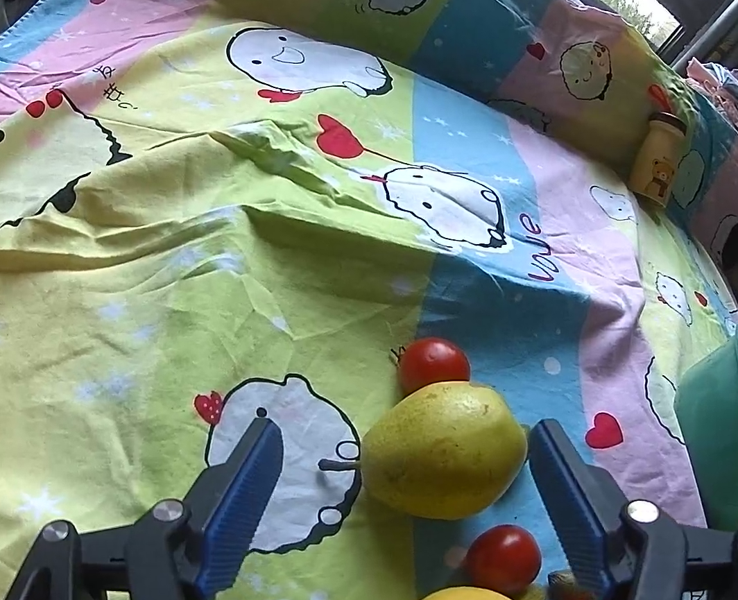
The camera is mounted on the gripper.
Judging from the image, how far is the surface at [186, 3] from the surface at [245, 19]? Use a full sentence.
Going straight from the surface at [186, 3] to the surface at [245, 19] covers 69 mm.
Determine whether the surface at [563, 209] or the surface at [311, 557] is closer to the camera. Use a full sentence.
Comparing how far the surface at [563, 209] and the surface at [311, 557] are from the camera, the nearer is the surface at [311, 557].
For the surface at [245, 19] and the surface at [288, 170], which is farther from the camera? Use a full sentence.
Measured from the camera, the farther of the surface at [245, 19] and the surface at [288, 170] is the surface at [245, 19].
